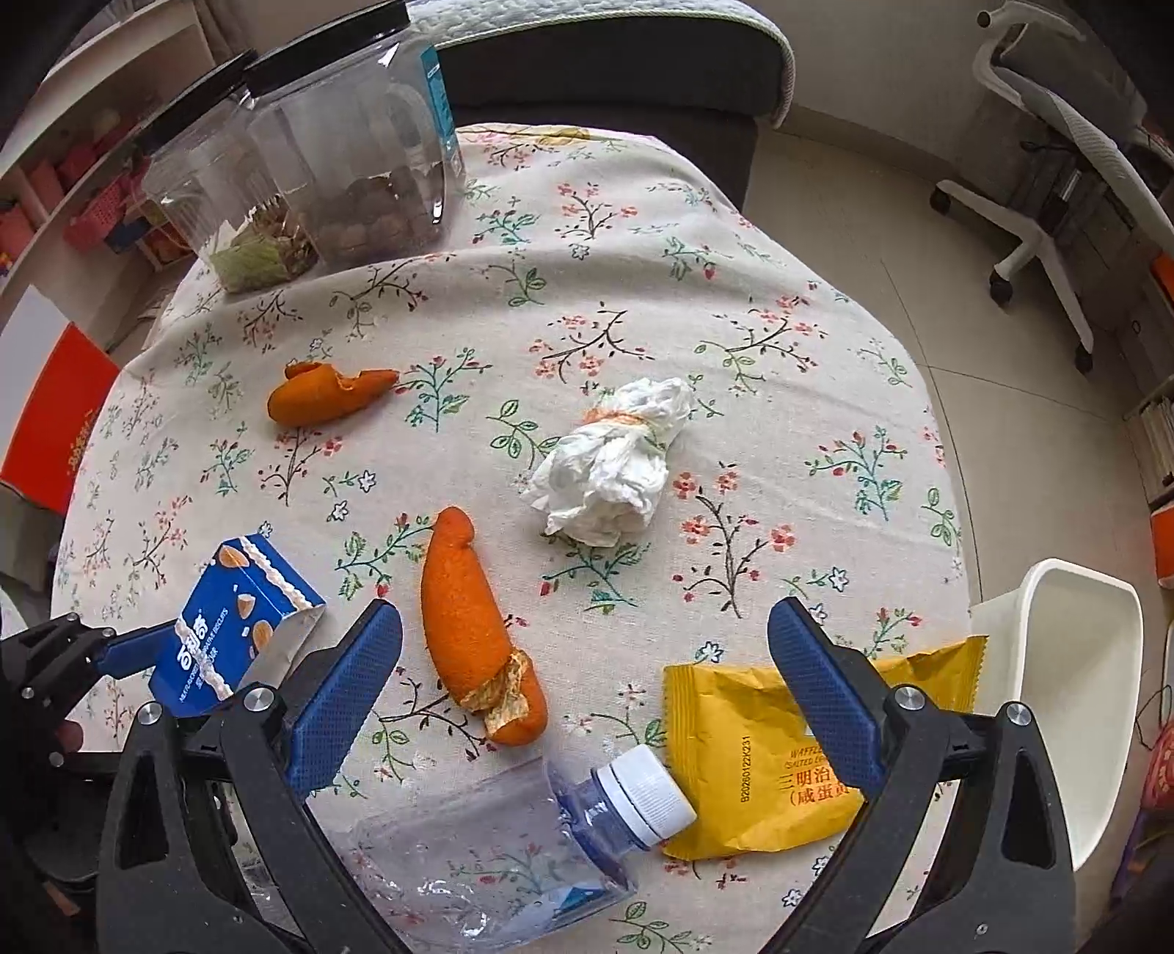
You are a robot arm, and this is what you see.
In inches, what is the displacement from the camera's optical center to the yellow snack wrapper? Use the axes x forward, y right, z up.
(5.0, 2.3, -3.5)
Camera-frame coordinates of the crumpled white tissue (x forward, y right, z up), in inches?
(5.6, 0.3, 0.1)
